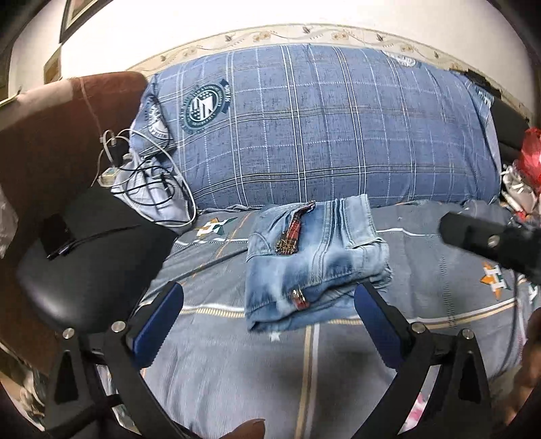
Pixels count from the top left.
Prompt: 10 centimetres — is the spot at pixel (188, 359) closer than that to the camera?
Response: no

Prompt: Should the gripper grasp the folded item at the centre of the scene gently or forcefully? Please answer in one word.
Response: Gently

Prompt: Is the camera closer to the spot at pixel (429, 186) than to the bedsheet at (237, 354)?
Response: no

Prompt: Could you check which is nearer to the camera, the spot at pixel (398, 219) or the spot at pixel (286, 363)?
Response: the spot at pixel (286, 363)

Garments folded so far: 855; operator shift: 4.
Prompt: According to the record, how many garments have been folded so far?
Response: 855 garments

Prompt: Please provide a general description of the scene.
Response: A folded blue garment rests on a grey-blue patterned sheet, in front of a padded backrest. Dark gripper fingers reach in from the bottom, and a loosely coiled cable lies on the left beside a dark cushion-like object.

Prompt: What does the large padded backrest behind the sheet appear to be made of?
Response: It appears to be covered in blue fabric resembling denim.

